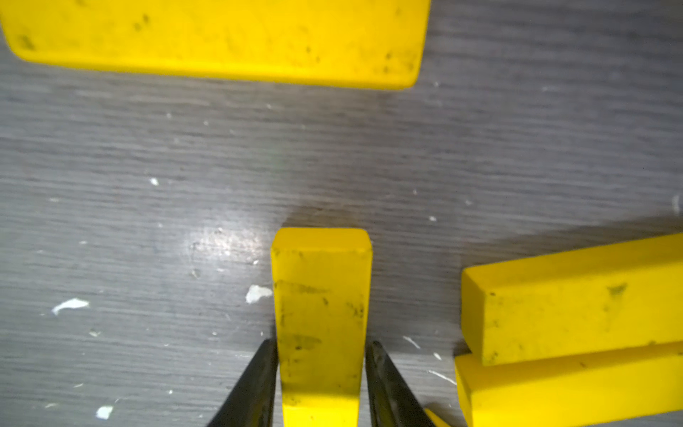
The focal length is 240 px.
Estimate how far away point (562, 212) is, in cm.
7.5
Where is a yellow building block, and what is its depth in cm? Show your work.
Location: (598, 298)
Edge pixels: (568, 252), (582, 353)
Apparent size = √((582 - 568)² + (353 - 252)²) = 102 px
Physical size ≈ 3.2 cm
Distance = focal length × physical size / apparent size = 240 × 3.2 / 102 = 7.5 cm
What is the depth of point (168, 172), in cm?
7.3
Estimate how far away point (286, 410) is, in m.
0.088
